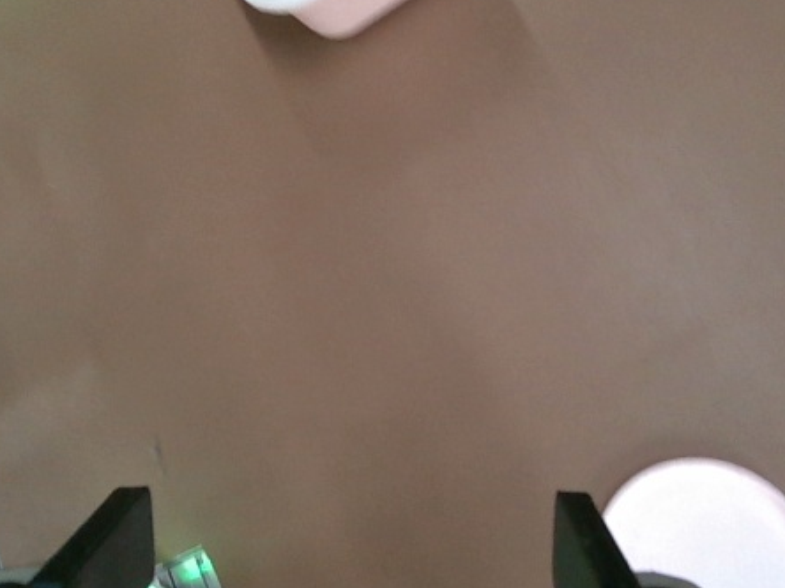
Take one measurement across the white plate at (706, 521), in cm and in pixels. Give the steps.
True span ≈ 10.9 cm
Opposite edges: (700, 585), (760, 479)
Apparent span = sqrt((760 - 700)^2 + (585 - 479)^2) = 122 px
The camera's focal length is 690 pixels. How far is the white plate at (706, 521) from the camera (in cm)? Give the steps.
Depth = focal length * true span / apparent span = 690 * 10.9 / 122 = 61.6 cm
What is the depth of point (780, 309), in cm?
61.0
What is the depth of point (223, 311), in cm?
76.5
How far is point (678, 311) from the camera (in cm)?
63.3
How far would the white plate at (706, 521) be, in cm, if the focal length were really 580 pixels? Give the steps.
Depth = focal length * true span / apparent span = 580 * 10.9 / 122 = 51.8 cm
